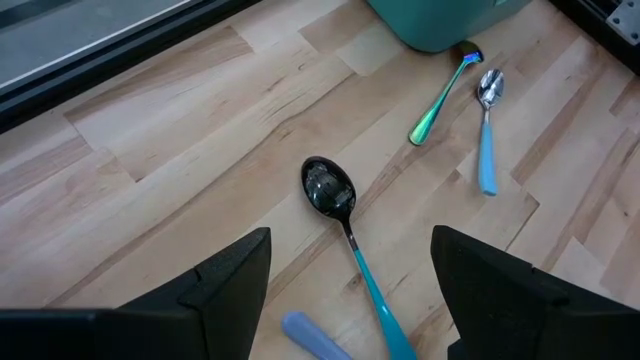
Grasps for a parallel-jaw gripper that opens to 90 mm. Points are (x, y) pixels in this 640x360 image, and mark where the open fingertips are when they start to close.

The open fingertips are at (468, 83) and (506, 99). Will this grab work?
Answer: Yes

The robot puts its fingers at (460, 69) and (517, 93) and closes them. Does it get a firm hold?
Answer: No

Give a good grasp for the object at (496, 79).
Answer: [[469, 82], [506, 97]]

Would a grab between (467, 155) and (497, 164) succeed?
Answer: Yes

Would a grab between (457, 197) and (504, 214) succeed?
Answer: No

